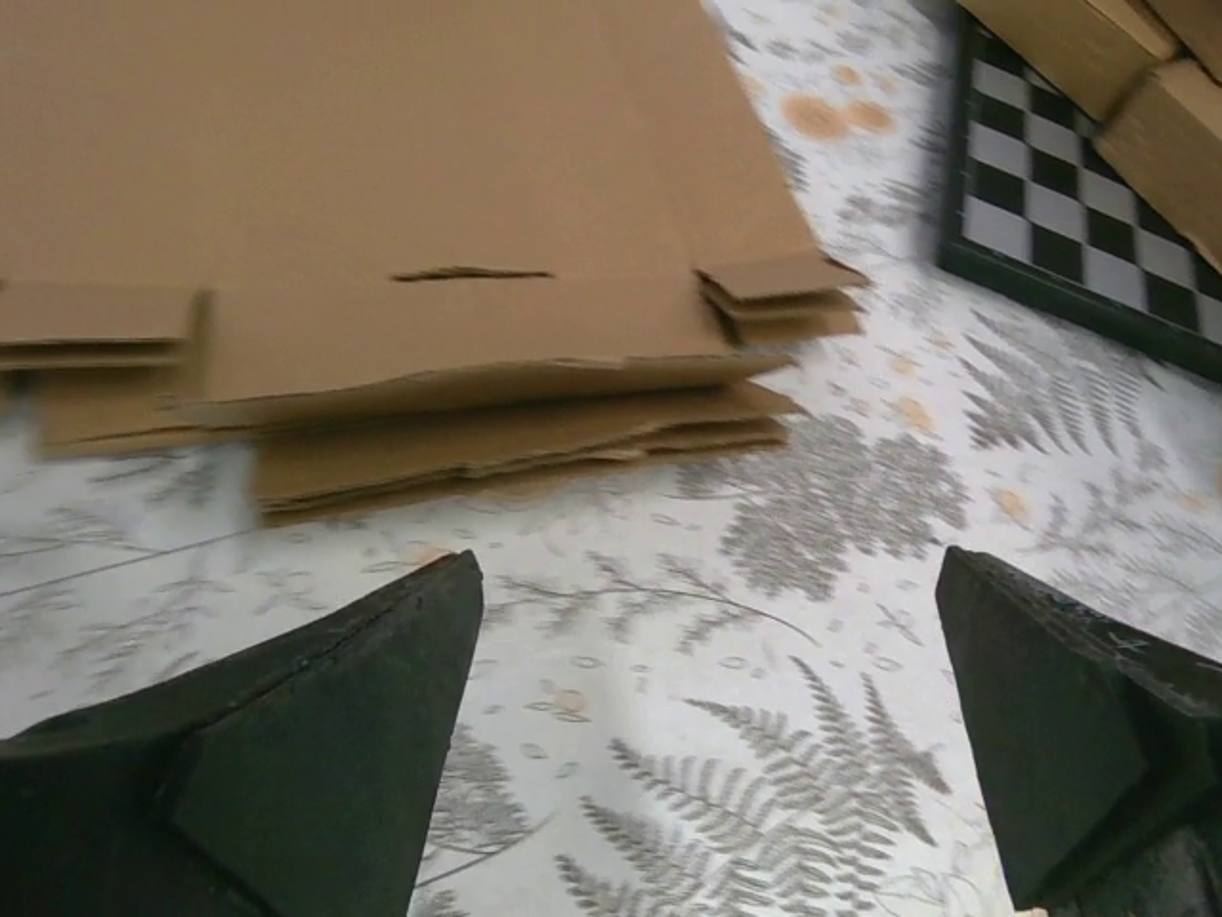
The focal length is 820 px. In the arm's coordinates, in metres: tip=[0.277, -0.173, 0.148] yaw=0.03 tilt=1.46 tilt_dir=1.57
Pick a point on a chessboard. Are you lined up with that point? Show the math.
Chessboard: at (1058, 239)
Where the gripper would land if it went straight down: (590, 756)
Offset right in the picture ≈ 0.225 m
Offset up in the picture ≈ 0.280 m
Picture right, in the arm's axes = (cos(yaw), sin(yaw)) = (cos(0.03), sin(0.03)) = (1.000, 0.030)
Picture up, in the arm's axes = (-sin(yaw), cos(yaw)) = (-0.030, 1.000)
Move = offset right × picture right + offset up × picture up = 0.225 × (1.000, 0.030) + 0.280 × (-0.030, 1.000) = (0.217, 0.287) m
Goal = tip + move = (0.277, -0.173) + (0.217, 0.287) = (0.494, 0.114) m
Distance to move = √(0.217² + 0.287²) = 0.360 m
Lined up (within 0.02 m)? 0.360 ≥ 0.02, so no
